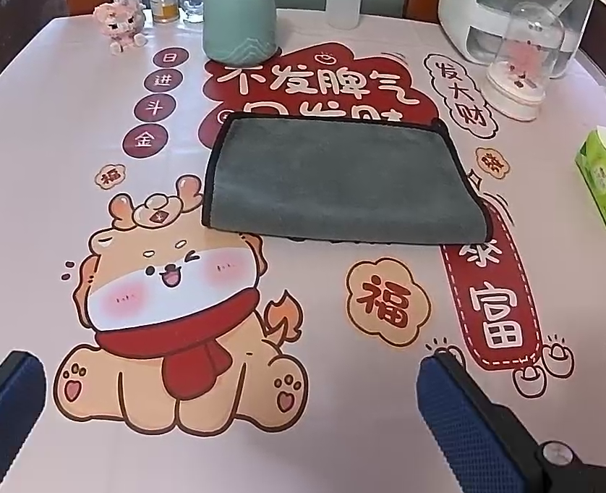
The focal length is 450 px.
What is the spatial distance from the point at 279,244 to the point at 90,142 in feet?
0.907

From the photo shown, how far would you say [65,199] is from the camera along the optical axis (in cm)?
43.6

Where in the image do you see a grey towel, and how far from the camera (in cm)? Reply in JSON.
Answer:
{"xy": [338, 182], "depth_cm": 46.9}

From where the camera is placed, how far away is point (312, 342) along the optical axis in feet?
1.225

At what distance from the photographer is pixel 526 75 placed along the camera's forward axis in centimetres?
57.5

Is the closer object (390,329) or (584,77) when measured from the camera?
(390,329)

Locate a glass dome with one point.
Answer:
[526,59]

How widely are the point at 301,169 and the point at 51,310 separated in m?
0.295

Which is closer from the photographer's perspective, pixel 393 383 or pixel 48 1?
pixel 393 383

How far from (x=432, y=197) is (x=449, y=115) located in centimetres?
20.0

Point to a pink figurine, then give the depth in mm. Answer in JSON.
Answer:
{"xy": [121, 24], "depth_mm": 598}

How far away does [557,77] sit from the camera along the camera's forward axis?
0.728 m

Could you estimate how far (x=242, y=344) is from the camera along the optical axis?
1.198 feet

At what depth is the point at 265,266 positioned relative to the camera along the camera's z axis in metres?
0.414

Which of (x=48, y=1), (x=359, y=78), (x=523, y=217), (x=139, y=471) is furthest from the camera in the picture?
(x=48, y=1)

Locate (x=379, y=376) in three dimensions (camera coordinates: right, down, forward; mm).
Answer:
(66, 108, 361)

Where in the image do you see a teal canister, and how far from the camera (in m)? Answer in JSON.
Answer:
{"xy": [239, 13], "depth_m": 0.543}

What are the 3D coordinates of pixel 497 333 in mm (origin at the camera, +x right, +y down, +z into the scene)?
(190, 83, 395)

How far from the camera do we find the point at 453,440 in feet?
0.322

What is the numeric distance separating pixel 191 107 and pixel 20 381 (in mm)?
515

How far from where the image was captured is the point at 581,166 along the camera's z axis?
1.822 ft
